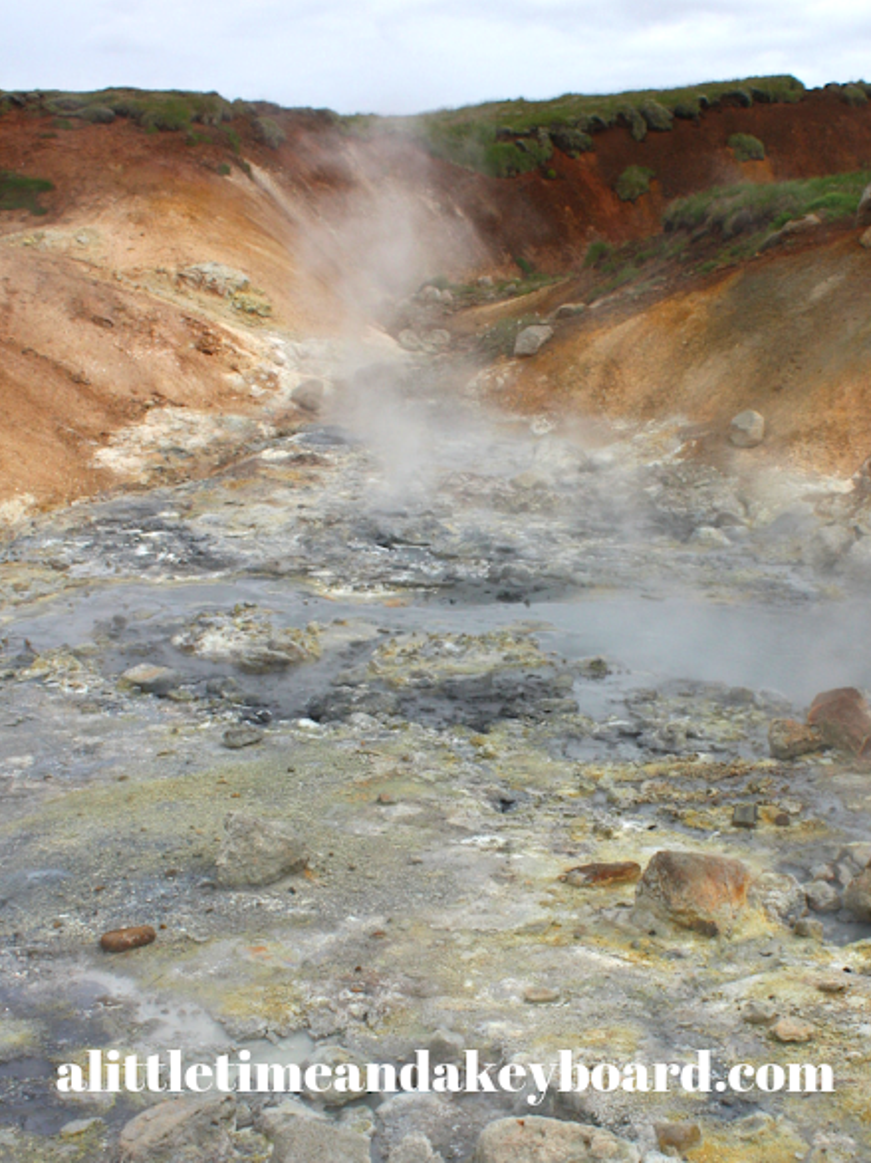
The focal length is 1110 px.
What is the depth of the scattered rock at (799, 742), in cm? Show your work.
Endpoints: (767, 739), (823, 739)
True size ~ 34.4 cm
Size in pixels = 823 - 767 = 56 px
Distance from the camera = focal length * true size / size in pixels = 1110 * 34.4 / 56 = 681.9 cm
